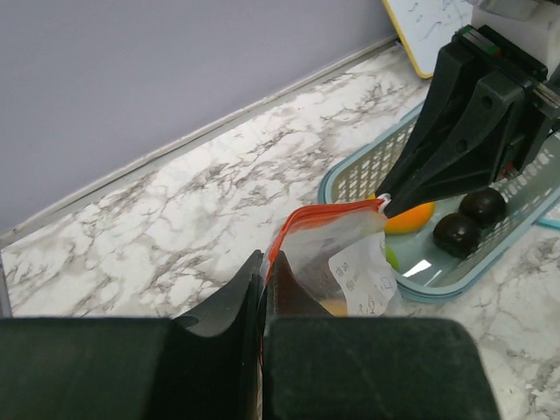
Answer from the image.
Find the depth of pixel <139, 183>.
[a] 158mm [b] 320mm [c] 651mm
[c] 651mm
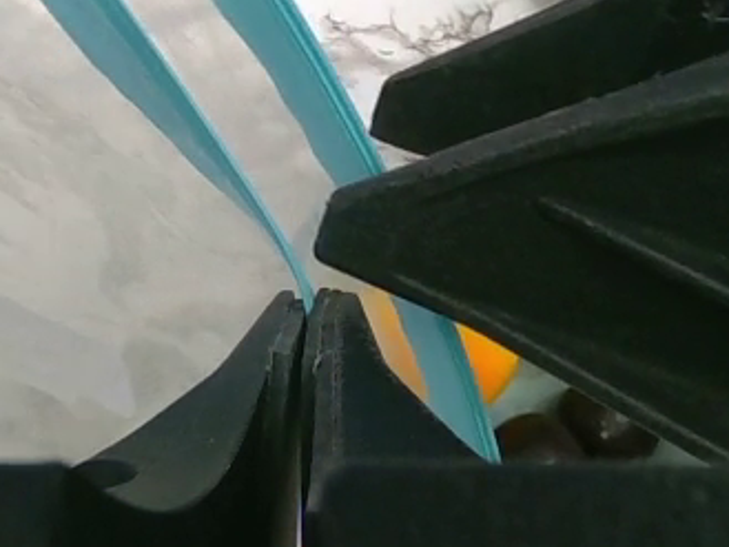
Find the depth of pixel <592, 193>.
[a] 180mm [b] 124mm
[b] 124mm
